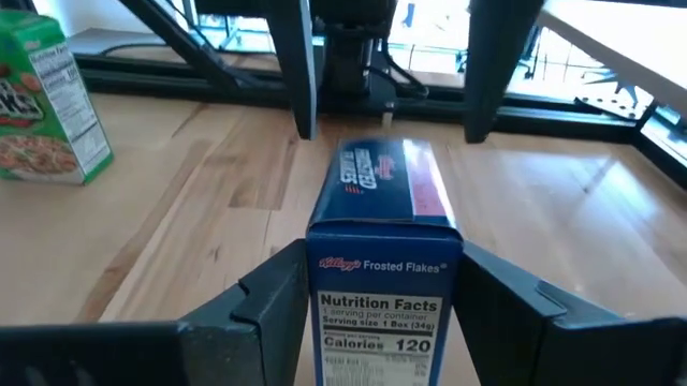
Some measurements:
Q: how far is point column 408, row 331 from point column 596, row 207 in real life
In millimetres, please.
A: 313
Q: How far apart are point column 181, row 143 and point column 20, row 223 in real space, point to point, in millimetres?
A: 142
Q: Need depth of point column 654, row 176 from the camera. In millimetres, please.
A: 382
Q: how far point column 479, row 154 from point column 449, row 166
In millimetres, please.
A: 49
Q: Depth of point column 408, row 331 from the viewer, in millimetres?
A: 103
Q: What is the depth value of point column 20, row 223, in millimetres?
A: 254
